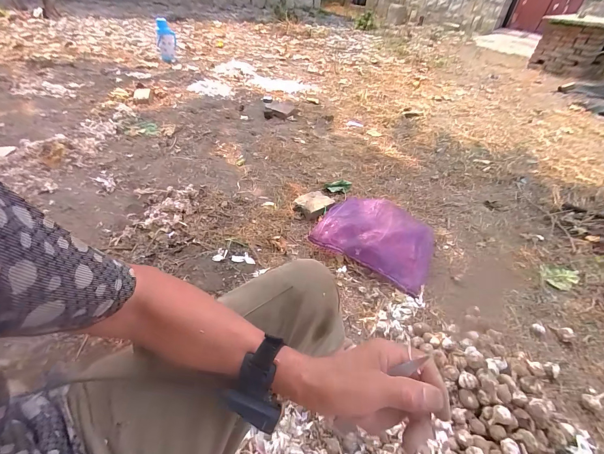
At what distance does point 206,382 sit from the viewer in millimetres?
364

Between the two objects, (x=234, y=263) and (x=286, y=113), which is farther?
(x=286, y=113)

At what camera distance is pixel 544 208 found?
1447mm

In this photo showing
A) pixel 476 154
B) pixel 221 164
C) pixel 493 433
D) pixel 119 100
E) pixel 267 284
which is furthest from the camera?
pixel 119 100

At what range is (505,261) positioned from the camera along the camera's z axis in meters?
1.196

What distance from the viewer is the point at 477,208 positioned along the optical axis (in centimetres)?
145.6

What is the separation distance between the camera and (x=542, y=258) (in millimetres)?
1203

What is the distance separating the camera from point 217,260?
1103 millimetres

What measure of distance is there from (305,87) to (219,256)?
2039mm

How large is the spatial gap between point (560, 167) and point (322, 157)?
1.534m

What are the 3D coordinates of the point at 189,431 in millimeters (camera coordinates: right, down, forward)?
(-134, 245, 342)

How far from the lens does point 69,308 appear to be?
237 millimetres

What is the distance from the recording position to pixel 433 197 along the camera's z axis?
148.7 centimetres

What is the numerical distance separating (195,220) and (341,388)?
1.131m

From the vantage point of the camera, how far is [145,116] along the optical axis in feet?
6.513

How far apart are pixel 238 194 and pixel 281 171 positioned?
0.299 m

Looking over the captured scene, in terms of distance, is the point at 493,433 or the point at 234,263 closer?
the point at 493,433

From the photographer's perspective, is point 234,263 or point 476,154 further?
point 476,154

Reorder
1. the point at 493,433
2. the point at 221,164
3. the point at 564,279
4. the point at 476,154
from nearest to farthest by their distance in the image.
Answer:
the point at 493,433 < the point at 564,279 < the point at 221,164 < the point at 476,154

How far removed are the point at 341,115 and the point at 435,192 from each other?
1039 mm

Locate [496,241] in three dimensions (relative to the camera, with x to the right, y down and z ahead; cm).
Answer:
(88.0, 6.5, 129.6)

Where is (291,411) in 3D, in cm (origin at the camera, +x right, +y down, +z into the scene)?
(-2.6, 46.4, 72.1)

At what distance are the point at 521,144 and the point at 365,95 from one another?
1.307 meters
